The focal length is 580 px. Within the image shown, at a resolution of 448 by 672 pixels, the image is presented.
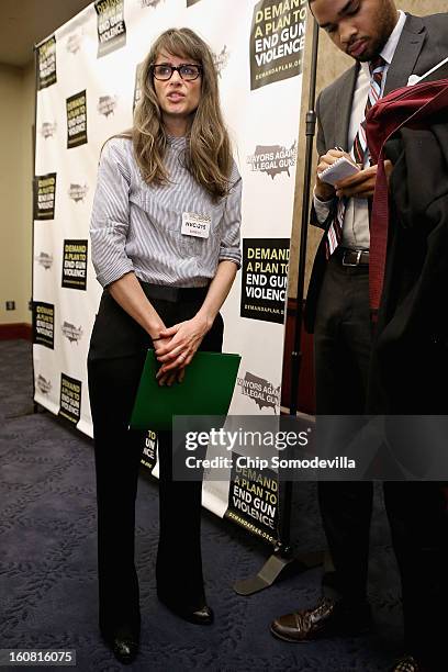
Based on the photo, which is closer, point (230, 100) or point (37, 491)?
point (230, 100)

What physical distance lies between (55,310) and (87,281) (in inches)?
18.3

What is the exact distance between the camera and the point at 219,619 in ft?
5.71

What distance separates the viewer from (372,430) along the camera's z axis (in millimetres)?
1403

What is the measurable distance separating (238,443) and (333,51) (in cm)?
227

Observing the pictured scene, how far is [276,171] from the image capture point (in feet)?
6.68

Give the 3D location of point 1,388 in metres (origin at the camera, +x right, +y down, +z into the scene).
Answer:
(-1.73, 0.41, 4.50)

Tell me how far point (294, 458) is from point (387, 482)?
1.46 m

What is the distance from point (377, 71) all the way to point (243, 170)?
33.7 inches

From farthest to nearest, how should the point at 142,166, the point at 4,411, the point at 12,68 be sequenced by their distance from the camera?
the point at 12,68 → the point at 4,411 → the point at 142,166

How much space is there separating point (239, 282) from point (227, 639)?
122 centimetres

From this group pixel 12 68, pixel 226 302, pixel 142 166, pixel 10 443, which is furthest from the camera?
pixel 12 68

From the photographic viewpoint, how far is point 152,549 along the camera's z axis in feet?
6.99

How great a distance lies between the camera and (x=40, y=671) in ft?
4.87

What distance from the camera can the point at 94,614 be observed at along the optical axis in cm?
174

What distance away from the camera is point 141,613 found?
5.77ft

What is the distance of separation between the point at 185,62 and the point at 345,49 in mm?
403

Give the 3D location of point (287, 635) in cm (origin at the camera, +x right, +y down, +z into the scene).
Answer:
(18, 85, 165)

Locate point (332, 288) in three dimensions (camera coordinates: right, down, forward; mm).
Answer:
(286, -126, 1532)

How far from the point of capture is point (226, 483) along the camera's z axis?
2387 millimetres

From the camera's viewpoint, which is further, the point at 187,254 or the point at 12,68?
the point at 12,68

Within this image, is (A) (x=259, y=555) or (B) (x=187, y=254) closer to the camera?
(B) (x=187, y=254)

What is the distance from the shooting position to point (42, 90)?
3.59m
